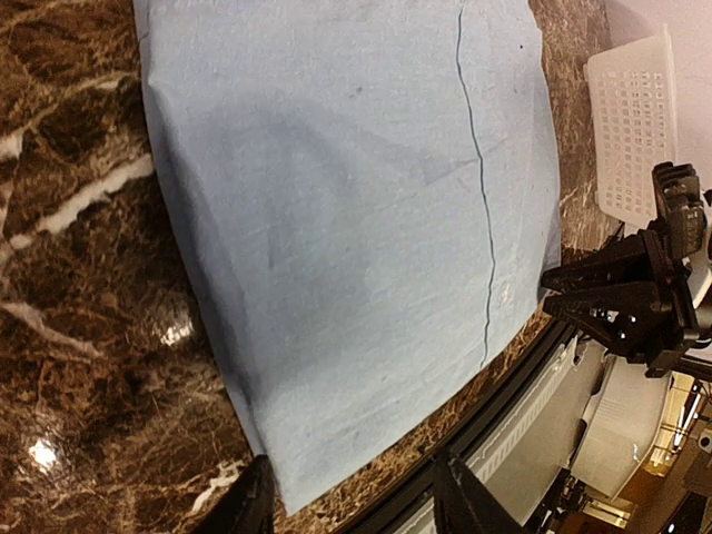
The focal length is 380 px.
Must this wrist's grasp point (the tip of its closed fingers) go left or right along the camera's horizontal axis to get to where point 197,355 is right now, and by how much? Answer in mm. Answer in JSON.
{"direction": "left", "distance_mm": 51}

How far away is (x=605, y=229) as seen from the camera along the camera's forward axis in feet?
1.56

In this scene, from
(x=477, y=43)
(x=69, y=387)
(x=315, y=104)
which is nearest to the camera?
(x=69, y=387)

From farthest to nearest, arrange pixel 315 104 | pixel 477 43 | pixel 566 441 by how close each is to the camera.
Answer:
pixel 566 441 → pixel 477 43 → pixel 315 104

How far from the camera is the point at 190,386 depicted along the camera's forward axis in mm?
116

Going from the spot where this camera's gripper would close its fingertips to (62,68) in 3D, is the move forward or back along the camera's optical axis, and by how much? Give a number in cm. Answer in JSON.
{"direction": "back", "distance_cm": 2.0}

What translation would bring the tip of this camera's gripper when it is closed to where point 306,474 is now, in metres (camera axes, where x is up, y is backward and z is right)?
(-0.033, -0.053, -0.019)

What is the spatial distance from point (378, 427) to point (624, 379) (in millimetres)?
760

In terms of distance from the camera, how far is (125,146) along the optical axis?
0.296 feet

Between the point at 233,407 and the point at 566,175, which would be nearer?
the point at 233,407

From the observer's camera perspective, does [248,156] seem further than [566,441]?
No

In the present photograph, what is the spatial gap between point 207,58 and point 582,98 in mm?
402

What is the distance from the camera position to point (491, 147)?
20.3cm

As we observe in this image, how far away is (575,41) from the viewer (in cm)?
31.2

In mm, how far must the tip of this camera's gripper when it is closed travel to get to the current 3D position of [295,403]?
47

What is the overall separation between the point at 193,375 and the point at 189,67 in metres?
0.10

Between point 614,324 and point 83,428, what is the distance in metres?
0.30

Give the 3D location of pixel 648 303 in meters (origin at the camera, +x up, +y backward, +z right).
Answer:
(-0.021, -0.182, 0.184)

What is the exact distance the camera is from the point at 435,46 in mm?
164

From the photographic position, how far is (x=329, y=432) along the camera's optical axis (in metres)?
0.15

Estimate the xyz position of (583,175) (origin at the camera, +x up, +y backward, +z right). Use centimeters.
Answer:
(10.3, -35.8, 26.3)

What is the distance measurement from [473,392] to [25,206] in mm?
272

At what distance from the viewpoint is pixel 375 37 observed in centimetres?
13.7

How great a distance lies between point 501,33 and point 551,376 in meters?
0.35

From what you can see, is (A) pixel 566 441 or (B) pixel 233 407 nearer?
(B) pixel 233 407

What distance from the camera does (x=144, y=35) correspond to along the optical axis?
0.08 metres

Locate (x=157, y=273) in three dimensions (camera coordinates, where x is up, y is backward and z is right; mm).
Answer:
(-1, -104, -56)
